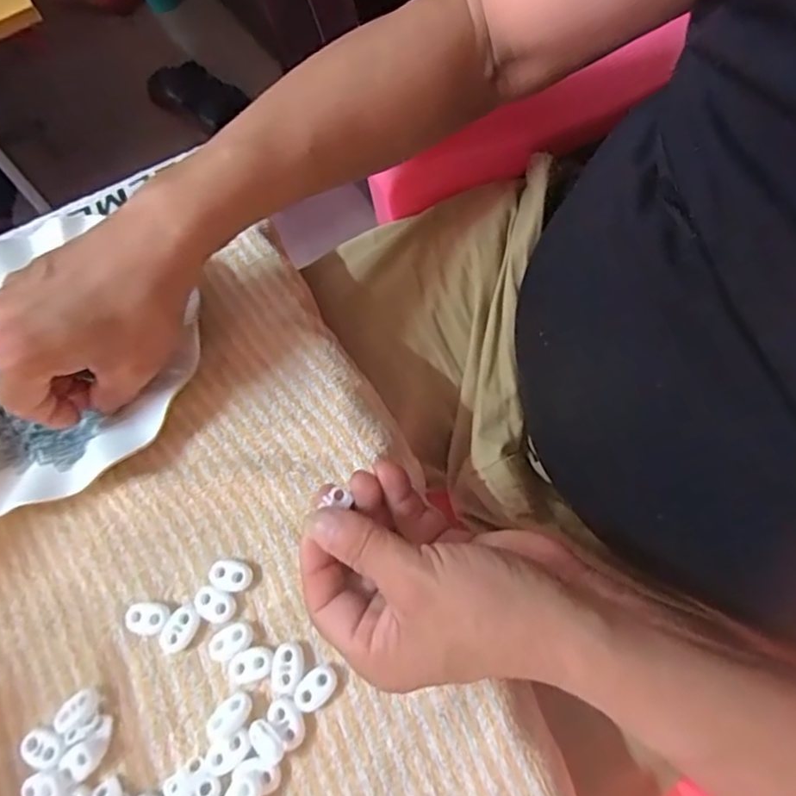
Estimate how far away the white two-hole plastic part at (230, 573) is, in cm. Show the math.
Opposite edges: (207, 576), (254, 576)
Actual span ≈ 2.5 cm
Apparent span = 254 − 207 = 47 px
Focal length ≈ 610 px
Depth = focal length × actual span / apparent span = 610 × 2.5 / 47 = 32.4 cm
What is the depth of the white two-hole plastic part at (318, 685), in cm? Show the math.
Opposite edges: (335, 670), (297, 708)
Actual span ≈ 2.6 cm
Apparent span = √((335 − 297)² + (708 − 670)²) = 54 px
Depth = focal length × actual span / apparent span = 610 × 2.6 / 54 = 29.4 cm
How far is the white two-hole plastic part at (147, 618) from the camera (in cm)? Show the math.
Opposite edges: (123, 618), (168, 618)
Actual span ≈ 2.4 cm
Apparent span = 168 − 123 = 45 px
Depth = focal length × actual span / apparent span = 610 × 2.4 / 45 = 32.5 cm
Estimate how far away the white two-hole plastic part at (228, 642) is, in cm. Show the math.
Opposite edges: (209, 656), (251, 626)
Actual span ≈ 2.6 cm
Apparent span = √((251 − 209)² + (656 − 626)²) = 52 px
Depth = focal length × actual span / apparent span = 610 × 2.6 / 52 = 30.5 cm
